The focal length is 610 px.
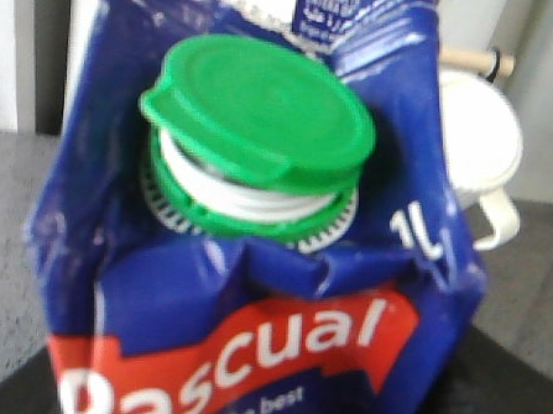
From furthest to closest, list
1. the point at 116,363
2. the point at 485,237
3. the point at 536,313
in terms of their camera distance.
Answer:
the point at 536,313
the point at 485,237
the point at 116,363

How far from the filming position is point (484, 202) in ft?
1.156

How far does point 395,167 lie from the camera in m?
0.085

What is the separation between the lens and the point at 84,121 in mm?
78

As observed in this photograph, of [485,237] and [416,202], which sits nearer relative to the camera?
[416,202]

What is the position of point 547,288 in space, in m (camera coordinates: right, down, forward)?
(0.220, 0.066, 0.506)

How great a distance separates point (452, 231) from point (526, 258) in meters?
0.507

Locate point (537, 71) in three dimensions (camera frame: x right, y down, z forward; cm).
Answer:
(24.6, -12.8, 57.2)

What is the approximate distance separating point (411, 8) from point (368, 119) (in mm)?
23

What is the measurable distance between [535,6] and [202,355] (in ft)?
1.862

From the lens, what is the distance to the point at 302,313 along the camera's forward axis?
7.7cm

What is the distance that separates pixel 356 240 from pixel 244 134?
23 mm

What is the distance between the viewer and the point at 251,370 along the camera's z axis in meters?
0.078

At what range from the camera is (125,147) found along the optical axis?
0.265 feet

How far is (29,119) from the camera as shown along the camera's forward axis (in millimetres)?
539

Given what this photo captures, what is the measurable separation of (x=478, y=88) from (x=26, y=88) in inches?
14.74

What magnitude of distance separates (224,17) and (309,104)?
27 mm

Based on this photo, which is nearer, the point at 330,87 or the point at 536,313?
the point at 330,87

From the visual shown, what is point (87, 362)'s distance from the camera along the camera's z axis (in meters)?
0.068

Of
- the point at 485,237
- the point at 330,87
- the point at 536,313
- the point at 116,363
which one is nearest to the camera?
the point at 116,363

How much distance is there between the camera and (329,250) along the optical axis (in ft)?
0.247

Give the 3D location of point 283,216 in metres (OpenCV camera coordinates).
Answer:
(0.001, 0.001, 0.078)
